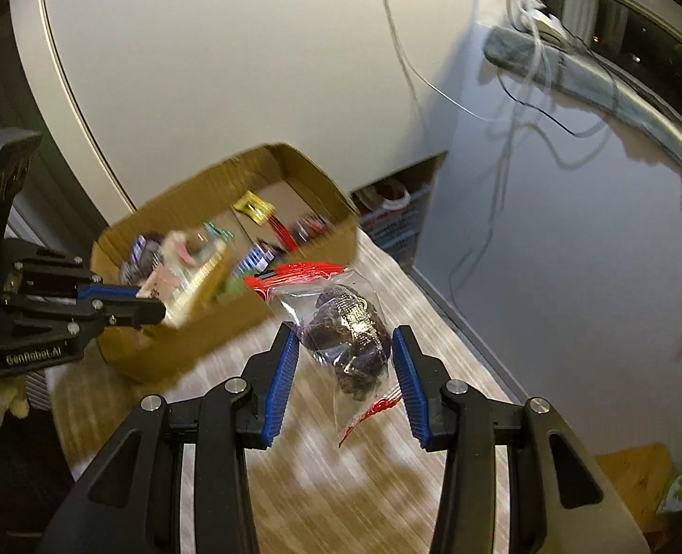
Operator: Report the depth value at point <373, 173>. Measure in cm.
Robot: Approximately 52.9 cm
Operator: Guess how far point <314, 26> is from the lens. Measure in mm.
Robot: Approximately 254 mm
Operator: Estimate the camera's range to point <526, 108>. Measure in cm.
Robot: Approximately 36.9 cm
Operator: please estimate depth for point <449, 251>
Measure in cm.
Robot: Approximately 79.3 cm
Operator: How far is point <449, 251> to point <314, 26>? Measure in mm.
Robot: Approximately 683 mm
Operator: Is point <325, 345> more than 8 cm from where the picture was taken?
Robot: Yep
